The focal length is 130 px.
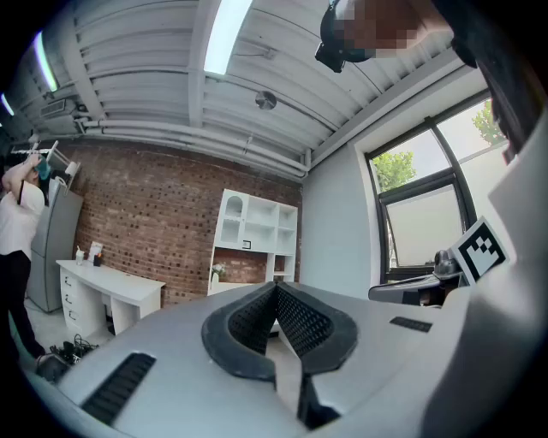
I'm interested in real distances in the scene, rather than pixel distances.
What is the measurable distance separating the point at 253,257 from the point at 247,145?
4.812ft

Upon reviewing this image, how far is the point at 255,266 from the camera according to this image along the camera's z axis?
165.8 centimetres

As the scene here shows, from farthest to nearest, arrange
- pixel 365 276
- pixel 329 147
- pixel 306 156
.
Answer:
1. pixel 306 156
2. pixel 329 147
3. pixel 365 276

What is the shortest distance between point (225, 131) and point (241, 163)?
562 mm

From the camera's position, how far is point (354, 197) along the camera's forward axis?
1345mm

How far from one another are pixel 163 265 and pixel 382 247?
2.423m

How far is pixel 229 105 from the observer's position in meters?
1.302

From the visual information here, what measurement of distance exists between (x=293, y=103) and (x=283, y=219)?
1.560m

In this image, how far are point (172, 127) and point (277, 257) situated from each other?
2.198 metres

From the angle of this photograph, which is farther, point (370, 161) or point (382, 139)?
point (370, 161)

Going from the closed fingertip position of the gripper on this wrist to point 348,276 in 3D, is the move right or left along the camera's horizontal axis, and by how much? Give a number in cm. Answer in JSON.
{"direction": "right", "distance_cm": 79.6}

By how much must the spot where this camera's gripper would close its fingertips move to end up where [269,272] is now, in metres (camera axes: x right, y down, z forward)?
(-0.072, 0.625, 1.412)

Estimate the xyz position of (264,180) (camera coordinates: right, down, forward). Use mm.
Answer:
(-165, -593, 2021)

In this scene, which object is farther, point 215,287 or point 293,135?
point 293,135

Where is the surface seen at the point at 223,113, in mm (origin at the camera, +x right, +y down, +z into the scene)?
(-707, -1441, 1422)

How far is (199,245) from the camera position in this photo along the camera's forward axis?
141.2cm

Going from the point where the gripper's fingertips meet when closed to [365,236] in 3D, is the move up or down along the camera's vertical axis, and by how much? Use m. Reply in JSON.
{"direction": "down", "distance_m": 0.140}

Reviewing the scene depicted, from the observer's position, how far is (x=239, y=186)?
1.813 m

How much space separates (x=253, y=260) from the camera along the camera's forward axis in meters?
1.661

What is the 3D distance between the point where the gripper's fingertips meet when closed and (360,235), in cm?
143.2

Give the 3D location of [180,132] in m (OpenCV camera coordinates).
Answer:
(-1.245, -1.136, 1.296)

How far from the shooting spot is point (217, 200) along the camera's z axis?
1.629 meters

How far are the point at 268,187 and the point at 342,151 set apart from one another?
1235 millimetres

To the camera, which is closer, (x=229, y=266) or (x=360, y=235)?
(x=360, y=235)

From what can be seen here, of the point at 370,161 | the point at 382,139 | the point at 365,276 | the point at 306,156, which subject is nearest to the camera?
the point at 365,276

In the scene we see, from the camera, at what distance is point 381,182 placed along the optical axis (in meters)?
1.320

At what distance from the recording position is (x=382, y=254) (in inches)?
43.07
